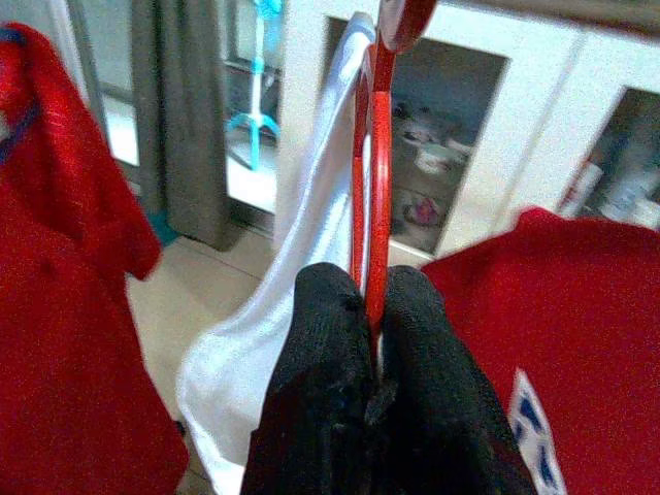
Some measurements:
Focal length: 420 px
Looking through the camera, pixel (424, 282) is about 8.3 cm away.
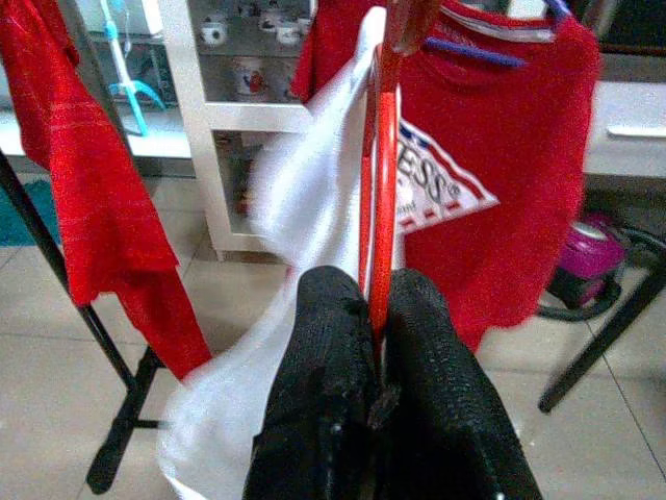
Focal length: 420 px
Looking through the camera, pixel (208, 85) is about 95.3 cm away.
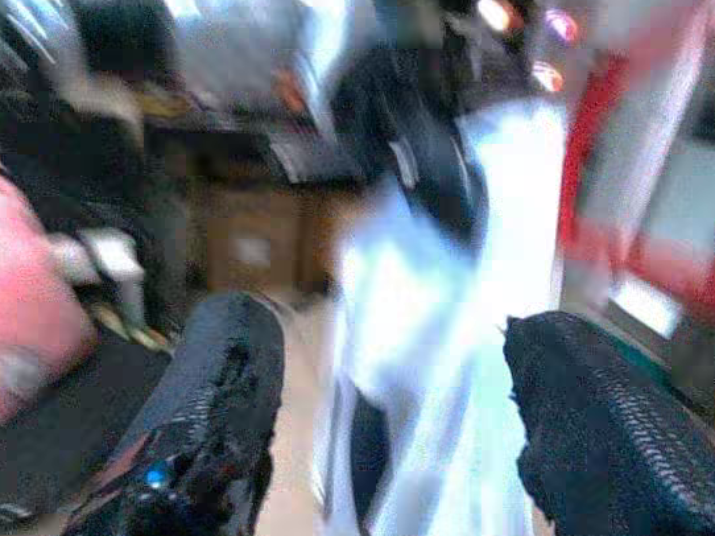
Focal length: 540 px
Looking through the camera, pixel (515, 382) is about 9.8 cm away.
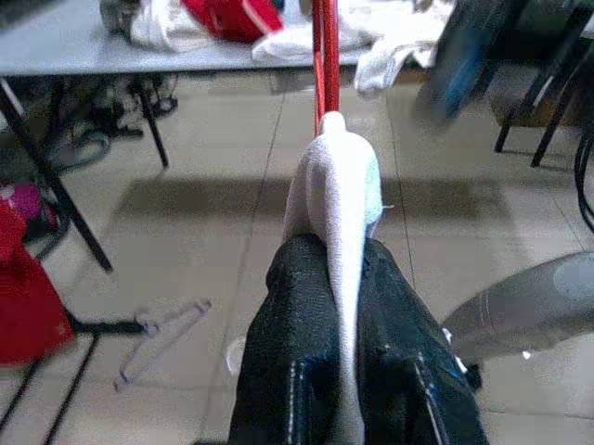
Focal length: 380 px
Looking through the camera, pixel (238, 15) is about 73.2 cm away.
